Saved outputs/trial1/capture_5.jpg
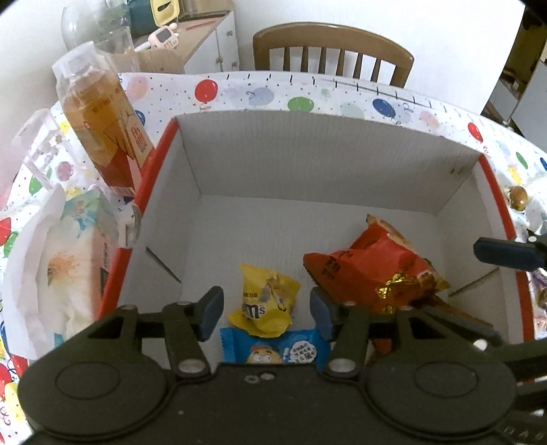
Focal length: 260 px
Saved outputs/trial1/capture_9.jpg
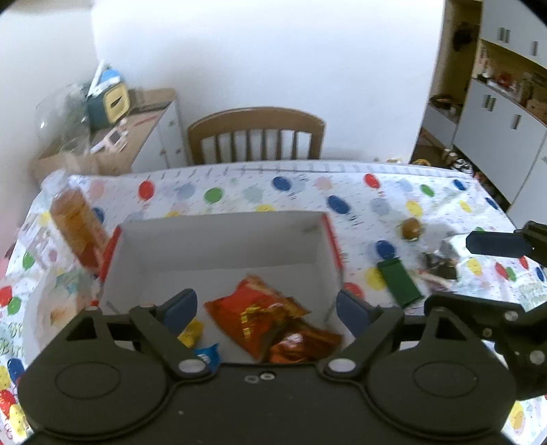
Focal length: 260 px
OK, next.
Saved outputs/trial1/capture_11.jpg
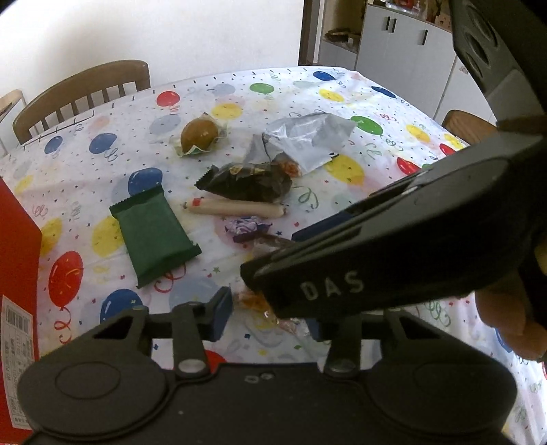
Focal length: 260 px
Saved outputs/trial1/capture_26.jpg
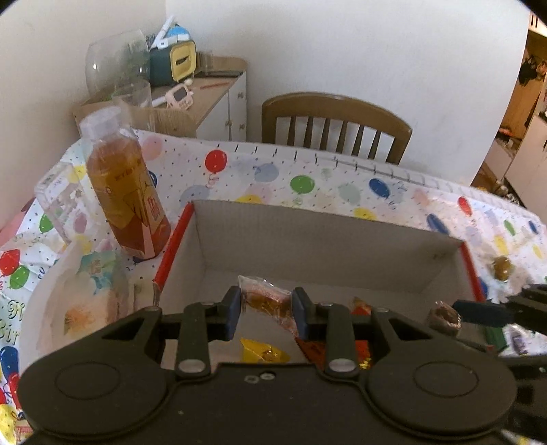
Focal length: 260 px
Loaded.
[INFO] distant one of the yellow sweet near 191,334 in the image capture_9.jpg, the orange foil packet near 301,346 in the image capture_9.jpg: the yellow sweet
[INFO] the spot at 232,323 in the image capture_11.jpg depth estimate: 16 centimetres
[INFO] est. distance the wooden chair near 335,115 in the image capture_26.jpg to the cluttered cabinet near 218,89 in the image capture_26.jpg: 35 centimetres
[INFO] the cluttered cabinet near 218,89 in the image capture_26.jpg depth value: 66 centimetres
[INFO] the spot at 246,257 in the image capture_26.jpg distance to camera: 27 centimetres
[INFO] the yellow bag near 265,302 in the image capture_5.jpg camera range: 18 centimetres
